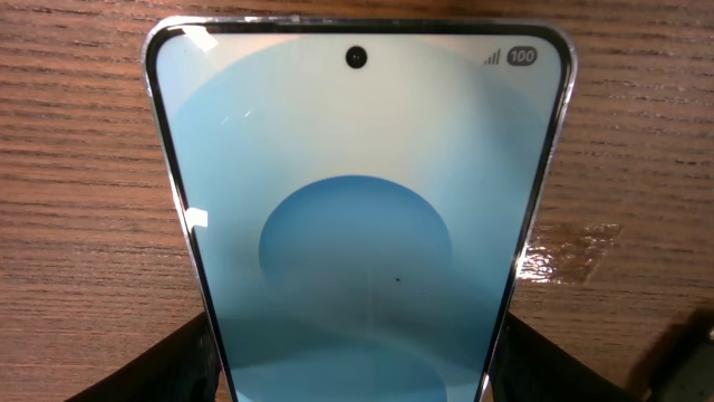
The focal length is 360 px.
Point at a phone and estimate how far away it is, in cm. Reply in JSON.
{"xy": [358, 132], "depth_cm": 6.4}
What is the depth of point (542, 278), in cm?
9.2
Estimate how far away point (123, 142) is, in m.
0.075
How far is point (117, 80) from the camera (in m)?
0.069
